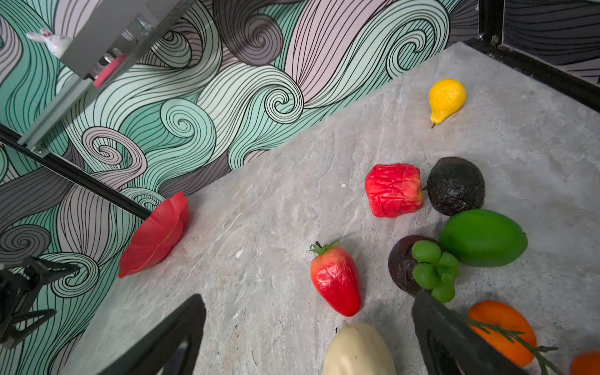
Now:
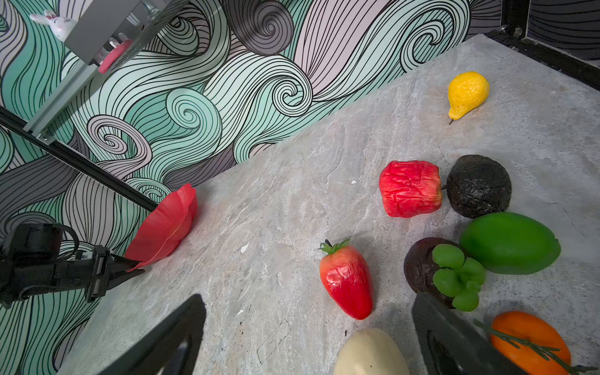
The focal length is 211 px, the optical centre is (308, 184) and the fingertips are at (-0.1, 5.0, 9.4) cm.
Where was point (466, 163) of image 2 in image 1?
[443, 164]
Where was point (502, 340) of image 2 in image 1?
[476, 328]
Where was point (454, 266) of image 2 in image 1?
[431, 260]
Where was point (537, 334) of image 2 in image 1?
[507, 320]
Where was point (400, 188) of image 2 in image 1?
[384, 190]
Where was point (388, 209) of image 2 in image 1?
[374, 210]
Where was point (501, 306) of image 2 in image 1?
[478, 297]
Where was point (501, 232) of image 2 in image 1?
[472, 227]
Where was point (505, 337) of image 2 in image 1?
[477, 324]
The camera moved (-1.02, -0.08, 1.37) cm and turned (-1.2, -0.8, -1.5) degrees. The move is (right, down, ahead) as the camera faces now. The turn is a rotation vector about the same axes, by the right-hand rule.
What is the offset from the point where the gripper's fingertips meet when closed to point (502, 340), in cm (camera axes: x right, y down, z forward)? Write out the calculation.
Match in image 1: (476, 328)
Lens distortion: small
With the camera's turn undone = (476, 328) rotated by (1.2, 0.8, 1.5) degrees = (475, 328)
Parallax in x = 475 − 502 = -27 px
Pixels from centre = 475 − 308 = 167 px
Depth = (focal length × move right − pixels from centre × move ahead) / parallax = (211 × (-1.02) − 167 × 1.37) / (-27) = (-215.22 − 228.79) / (-27) = -444.01 / (-27) = 16.4 cm
Right of the camera ≈ 15.1 cm
Down from the camera ≈ 11.4 cm
From the fingertips = (right, down, depth) − fingertips = (15.1, 11.4, 16.4) − (-0.1, 5.0, 9.4) = (15.2, 6.4, 7.0) cm
Is that point where the fingertips would close? no
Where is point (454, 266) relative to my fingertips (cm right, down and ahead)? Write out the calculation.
Match in image 1: (431, 260)
Lens distortion: small
With the camera's turn undone = (431, 260) rotated by (1.2, 0.8, 1.5) degrees = (432, 259)
Parallax in x = 432 − 454 = -22 px
Pixels from centre = 432 − 308 = 124 px
Depth = (focal length × move right − pixels from centre × move ahead) / parallax = (211 × (-1.02) − 124 × 1.37) / (-22) = (-215.22 − 169.88) / (-22) = -385.1 / (-22) = 17.5 cm
Right of the camera ≈ 12.1 cm
Down from the camera ≈ 6.4 cm
From the fingertips = (right, down, depth) − fingertips = (12.1, 6.4, 17.5) − (-0.1, 5.0, 9.4) = (12.2, 1.4, 8.1) cm
Is that point where the fingertips would close? no
